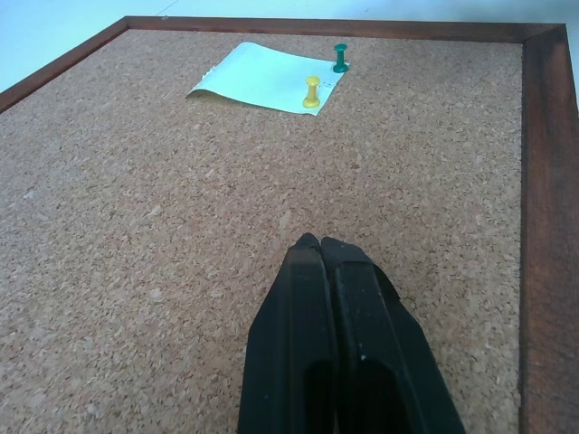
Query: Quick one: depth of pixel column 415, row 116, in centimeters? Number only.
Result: 14.8
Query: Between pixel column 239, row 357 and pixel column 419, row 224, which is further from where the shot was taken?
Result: pixel column 419, row 224
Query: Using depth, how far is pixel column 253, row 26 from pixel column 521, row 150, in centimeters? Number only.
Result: 17.8
